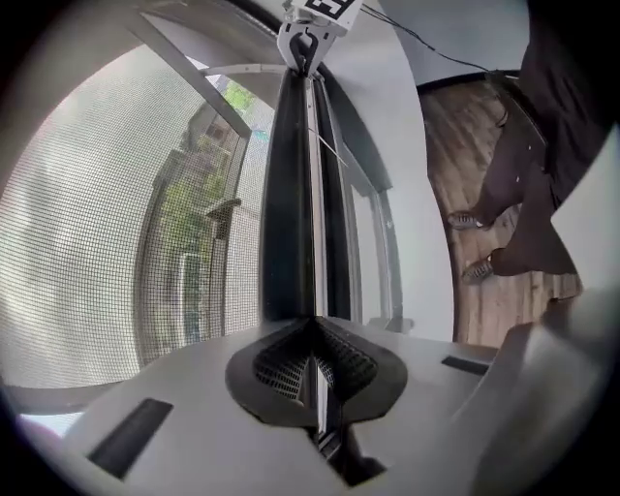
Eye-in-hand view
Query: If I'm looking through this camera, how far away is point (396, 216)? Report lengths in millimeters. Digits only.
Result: 875
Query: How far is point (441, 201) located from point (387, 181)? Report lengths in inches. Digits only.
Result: 14.9
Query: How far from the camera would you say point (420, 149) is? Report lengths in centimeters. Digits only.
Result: 59.5
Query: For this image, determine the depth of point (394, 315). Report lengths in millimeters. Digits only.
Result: 779
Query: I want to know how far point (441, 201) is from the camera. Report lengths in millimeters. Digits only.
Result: 733
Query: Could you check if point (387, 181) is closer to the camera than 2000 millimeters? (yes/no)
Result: yes
